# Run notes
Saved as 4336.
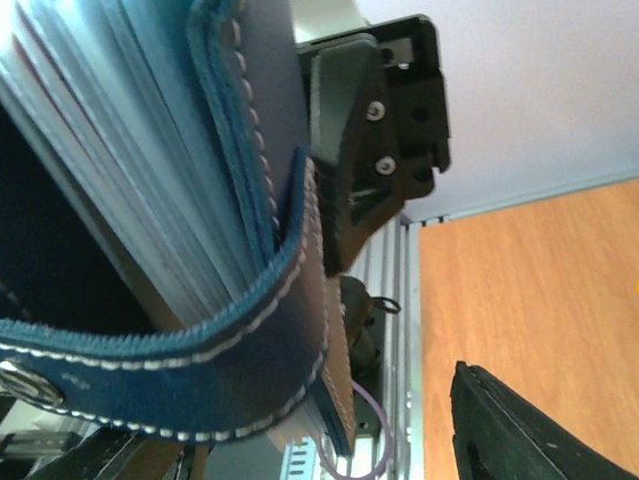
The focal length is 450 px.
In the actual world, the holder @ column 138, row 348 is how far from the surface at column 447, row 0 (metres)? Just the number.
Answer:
0.618
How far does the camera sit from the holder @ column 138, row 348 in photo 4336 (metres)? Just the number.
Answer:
0.055
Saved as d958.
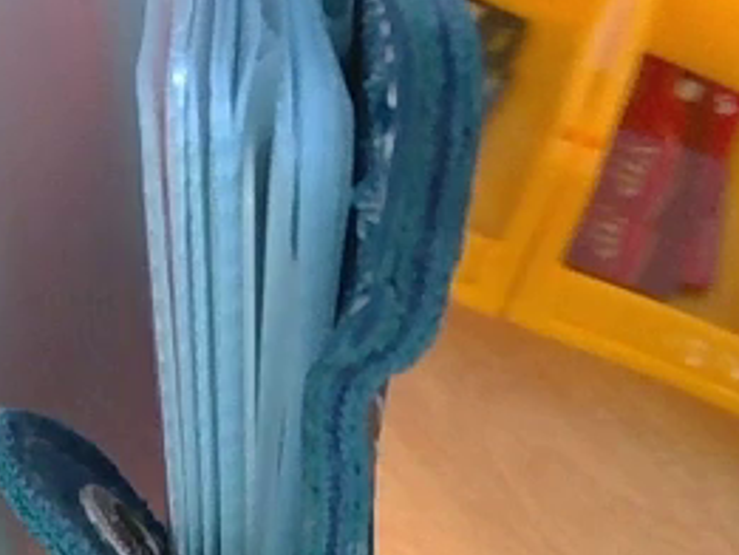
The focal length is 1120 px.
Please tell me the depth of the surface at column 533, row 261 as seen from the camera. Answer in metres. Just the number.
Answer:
0.432
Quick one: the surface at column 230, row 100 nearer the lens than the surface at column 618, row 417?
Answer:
yep
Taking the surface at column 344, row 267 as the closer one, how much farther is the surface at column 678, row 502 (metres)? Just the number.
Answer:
0.388
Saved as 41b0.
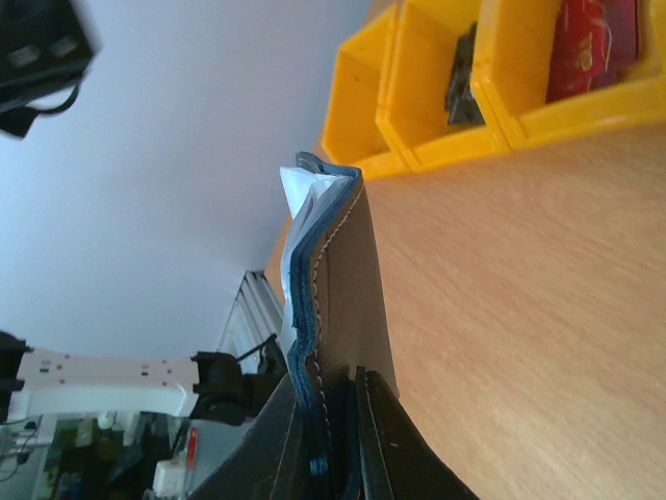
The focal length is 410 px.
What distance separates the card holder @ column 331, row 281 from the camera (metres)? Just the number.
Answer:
0.084
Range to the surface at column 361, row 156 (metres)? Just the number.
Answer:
0.545
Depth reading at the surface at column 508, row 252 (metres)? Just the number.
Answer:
0.356
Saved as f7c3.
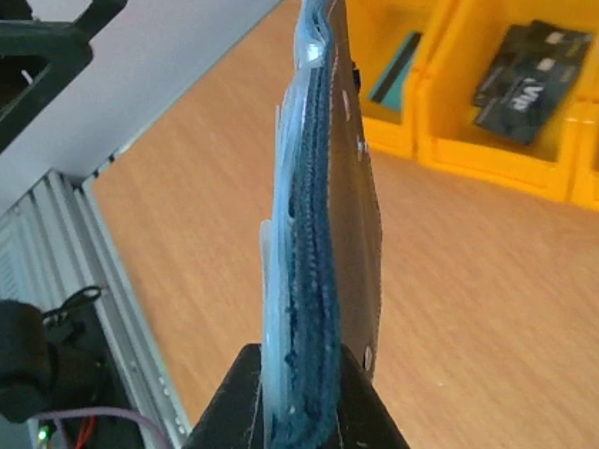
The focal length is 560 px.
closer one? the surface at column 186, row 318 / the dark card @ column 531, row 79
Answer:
dark card @ column 531, row 79
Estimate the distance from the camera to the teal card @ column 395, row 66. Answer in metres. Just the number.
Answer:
0.544
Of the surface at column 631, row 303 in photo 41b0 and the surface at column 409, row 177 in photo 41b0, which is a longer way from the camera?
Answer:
surface at column 409, row 177 in photo 41b0
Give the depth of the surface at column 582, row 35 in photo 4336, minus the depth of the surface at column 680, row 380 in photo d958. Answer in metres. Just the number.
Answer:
0.115
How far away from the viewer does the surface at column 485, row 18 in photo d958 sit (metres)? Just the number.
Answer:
0.531
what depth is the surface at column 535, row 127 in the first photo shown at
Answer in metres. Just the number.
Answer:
0.652
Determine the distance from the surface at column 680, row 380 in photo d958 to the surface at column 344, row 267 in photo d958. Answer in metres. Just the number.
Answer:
0.396
